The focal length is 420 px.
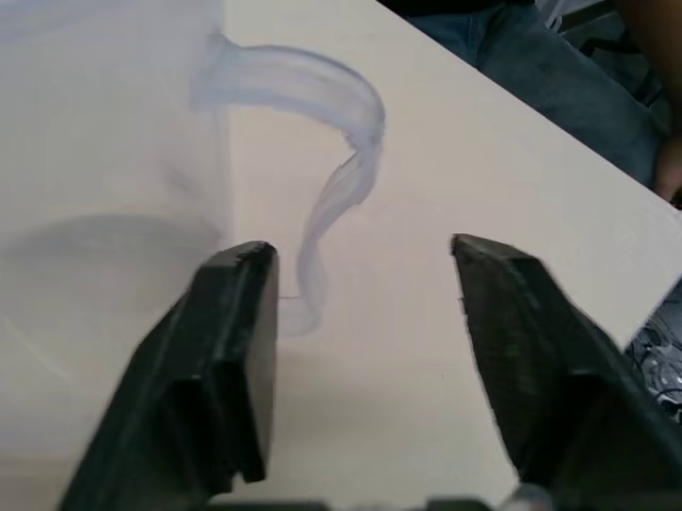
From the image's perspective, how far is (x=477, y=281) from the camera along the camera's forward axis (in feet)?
0.280

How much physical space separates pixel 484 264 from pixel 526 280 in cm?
1.2

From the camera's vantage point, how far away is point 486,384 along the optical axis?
8.2cm

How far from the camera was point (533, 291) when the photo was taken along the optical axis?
6.8 centimetres

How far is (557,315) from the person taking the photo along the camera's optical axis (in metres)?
0.064

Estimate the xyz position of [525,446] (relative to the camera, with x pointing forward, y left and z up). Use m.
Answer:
(0.068, -0.030, -0.032)

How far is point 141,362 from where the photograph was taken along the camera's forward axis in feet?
0.209

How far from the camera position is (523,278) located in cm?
7.0

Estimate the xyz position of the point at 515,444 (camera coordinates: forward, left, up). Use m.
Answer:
(0.071, -0.030, -0.033)

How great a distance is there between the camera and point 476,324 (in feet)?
0.285

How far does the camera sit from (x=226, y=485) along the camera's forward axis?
6.7cm

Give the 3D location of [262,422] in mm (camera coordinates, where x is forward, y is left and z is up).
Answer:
(69, 13, -28)

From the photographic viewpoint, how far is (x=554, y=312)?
6.4 cm
